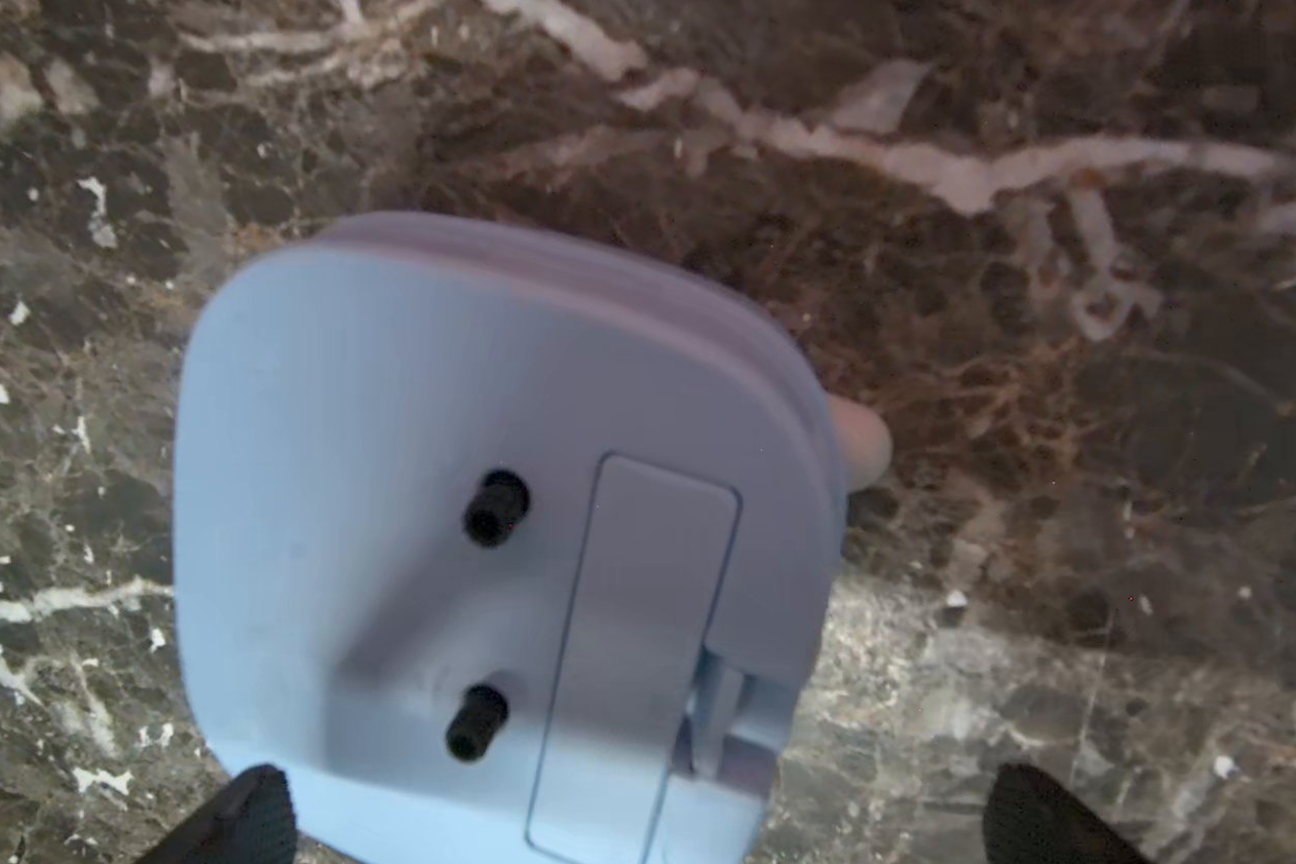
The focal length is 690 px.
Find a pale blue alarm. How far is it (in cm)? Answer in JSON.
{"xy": [424, 537], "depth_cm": 8.8}
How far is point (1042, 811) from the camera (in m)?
0.083
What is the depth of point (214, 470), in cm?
9.2
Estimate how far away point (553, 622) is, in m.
0.088
